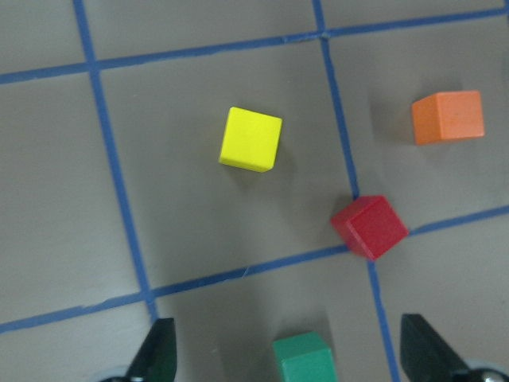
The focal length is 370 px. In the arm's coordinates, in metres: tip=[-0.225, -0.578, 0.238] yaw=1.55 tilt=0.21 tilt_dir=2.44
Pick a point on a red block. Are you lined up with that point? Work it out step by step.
Red block: pixel (370, 227)
Where the gripper would land: (241, 258)
Error right in the picture ≈ 0.122 m
Error up in the picture ≈ 0.033 m
Picture right, in the arm's axes = (cos(yaw), sin(yaw)) = (cos(1.55), sin(1.55)) = (0.021, 1.000)
Picture up, in the arm's axes = (-sin(yaw), cos(yaw)) = (-1.000, 0.021)
Move = error right × picture right + error up × picture up = 0.122 × (0.021, 1.000) + 0.033 × (-1.000, 0.021) = (-0.030, 0.123) m
Goal = tip + move = (-0.225, -0.578) + (-0.030, 0.123) = (-0.255, -0.455) m
Distance to move = √((-0.030)² + 0.123²) = 0.127 m
Lined up (within 0.02 m)? 0.127 ≥ 0.02, so no
